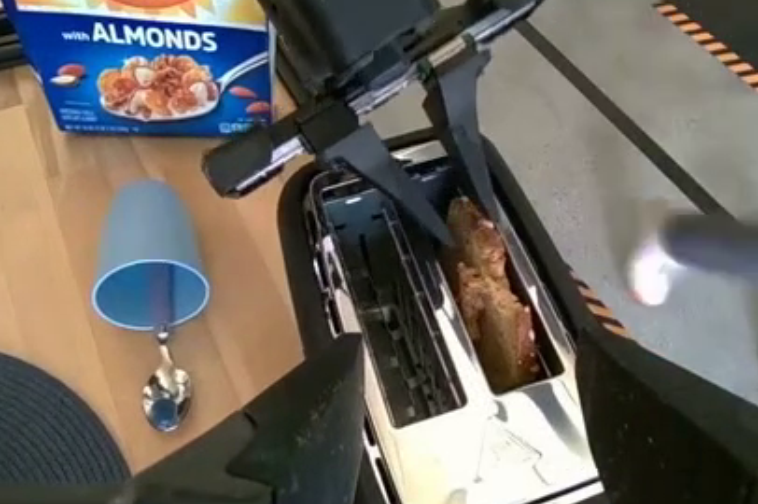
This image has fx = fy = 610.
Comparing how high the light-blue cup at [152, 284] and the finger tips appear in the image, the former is higher.
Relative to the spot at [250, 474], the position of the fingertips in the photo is higher.
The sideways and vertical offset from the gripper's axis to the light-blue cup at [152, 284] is 8.1 in to the left and 4.9 in down.
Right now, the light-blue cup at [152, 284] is 16.5 in from the gripper tips.
